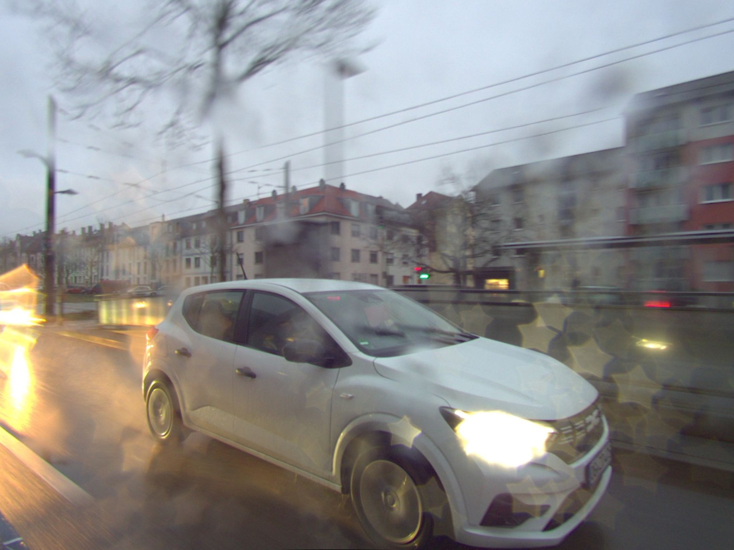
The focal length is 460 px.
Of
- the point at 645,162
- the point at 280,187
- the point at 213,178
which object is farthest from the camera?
the point at 645,162

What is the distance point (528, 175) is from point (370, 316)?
4759 centimetres

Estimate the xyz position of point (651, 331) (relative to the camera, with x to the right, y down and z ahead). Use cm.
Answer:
(259, 50, 436)

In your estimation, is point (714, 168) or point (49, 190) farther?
point (714, 168)

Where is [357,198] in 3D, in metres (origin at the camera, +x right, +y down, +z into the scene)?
(-1.48, -10.22, 62.87)

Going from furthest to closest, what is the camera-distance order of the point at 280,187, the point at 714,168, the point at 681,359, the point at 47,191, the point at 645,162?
the point at 645,162 > the point at 714,168 > the point at 280,187 > the point at 47,191 > the point at 681,359

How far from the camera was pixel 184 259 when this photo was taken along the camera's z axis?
73075 millimetres

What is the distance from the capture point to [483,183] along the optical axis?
19.2 meters

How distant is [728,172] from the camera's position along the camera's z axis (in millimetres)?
32260

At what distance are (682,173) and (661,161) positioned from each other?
95.0 inches

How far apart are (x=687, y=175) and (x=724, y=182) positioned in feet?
6.89

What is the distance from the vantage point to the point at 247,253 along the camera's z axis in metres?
61.9

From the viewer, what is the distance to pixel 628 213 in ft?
118

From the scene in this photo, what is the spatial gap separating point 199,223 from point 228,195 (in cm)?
6775

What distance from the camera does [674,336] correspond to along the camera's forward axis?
167 inches

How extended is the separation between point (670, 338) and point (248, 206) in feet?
226

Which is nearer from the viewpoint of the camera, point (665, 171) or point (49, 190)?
point (49, 190)

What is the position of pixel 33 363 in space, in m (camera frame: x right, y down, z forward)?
(-6.20, 1.59, 8.13)

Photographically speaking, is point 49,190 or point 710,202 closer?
point 49,190

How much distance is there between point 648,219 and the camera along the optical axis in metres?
34.8

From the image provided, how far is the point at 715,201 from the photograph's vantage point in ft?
107

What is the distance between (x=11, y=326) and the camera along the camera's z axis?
12.8 meters

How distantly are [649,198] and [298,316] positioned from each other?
38868 mm
